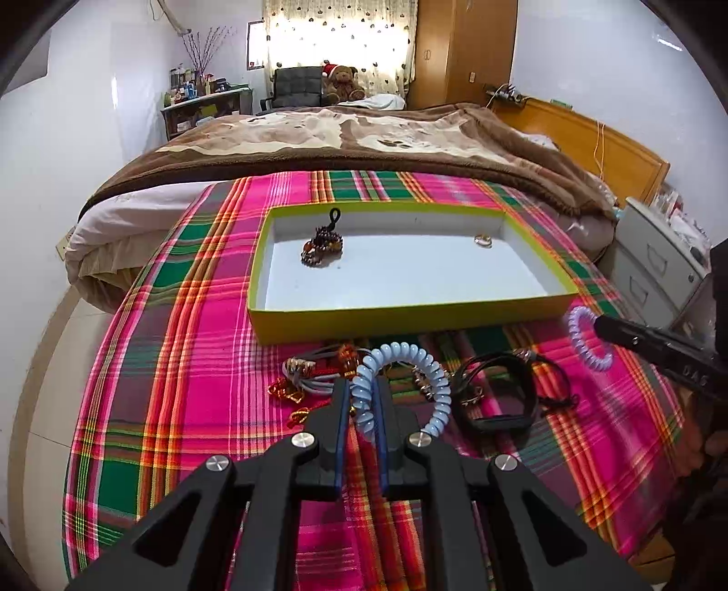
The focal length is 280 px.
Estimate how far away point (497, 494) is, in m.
0.055
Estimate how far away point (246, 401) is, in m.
0.156
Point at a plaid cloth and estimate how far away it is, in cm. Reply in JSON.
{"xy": [180, 376], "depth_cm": 16.1}
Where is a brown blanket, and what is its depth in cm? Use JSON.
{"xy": [458, 140], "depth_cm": 109.0}
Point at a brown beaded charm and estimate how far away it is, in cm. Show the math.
Pixel: (327, 242)
Opposite edges: (316, 232), (341, 252)
Size in pixels = sqrt((341 - 316)^2 + (252 - 232)^2) = 32 px
True size ≈ 2.9 cm
Distance = focal length * true size / size in pixels = 280 * 2.9 / 32 = 25.4 cm
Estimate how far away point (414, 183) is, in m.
0.409
